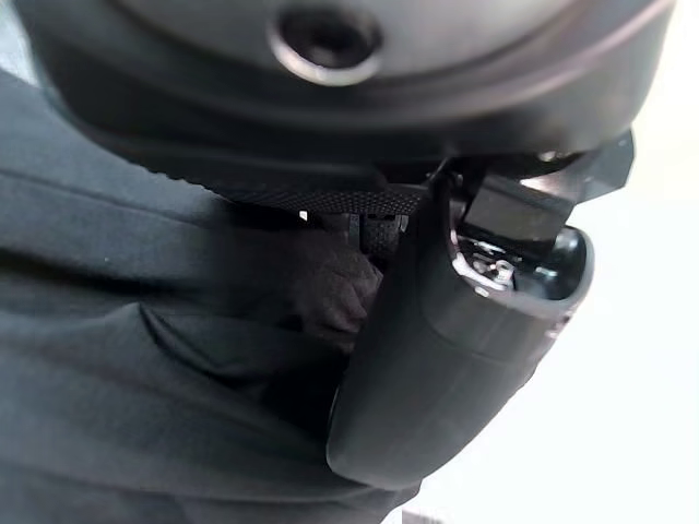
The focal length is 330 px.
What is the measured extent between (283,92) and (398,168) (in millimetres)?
27

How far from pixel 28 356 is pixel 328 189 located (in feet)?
0.354

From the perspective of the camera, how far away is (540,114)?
0.055m

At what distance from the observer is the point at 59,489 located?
0.098 metres

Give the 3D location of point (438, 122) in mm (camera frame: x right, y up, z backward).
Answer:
(12, 26, -56)

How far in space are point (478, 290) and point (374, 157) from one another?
35mm

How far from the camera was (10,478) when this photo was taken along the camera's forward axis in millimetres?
94

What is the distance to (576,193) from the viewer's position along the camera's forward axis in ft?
0.237

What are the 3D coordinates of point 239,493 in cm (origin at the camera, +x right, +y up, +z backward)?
(-3.7, -6.4, -9.7)

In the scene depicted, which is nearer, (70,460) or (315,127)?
(315,127)

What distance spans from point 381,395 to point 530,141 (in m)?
0.074

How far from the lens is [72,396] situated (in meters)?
0.101

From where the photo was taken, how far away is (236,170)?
7.2 centimetres

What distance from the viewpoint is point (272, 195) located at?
0.318 feet

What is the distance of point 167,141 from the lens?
0.210 ft

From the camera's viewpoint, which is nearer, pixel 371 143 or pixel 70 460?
pixel 371 143

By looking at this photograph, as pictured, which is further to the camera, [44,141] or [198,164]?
[44,141]

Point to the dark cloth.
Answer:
(142, 361)
